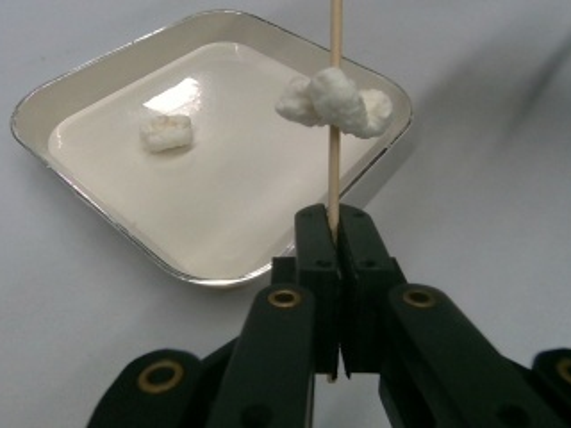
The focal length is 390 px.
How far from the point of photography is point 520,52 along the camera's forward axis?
0.871 feet

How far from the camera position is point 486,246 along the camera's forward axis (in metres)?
0.17

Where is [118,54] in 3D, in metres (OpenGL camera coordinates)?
(-0.090, 0.086, -0.209)

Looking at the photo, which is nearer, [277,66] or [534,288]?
[534,288]

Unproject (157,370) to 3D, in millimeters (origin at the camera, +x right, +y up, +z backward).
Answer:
(-20, -24, -60)

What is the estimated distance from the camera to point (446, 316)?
6.2cm

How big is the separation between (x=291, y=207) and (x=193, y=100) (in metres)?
0.09

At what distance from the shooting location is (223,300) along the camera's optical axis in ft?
0.48

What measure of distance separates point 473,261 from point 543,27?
234mm

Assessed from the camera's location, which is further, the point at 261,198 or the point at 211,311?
the point at 261,198

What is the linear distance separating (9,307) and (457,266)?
17.4cm

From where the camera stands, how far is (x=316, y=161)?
190 mm

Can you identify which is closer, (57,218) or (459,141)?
(57,218)

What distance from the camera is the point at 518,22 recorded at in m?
0.29

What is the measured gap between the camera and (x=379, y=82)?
20.7 cm

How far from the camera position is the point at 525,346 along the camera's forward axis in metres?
0.14

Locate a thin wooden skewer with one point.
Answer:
[334, 161]

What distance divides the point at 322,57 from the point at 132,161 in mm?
119
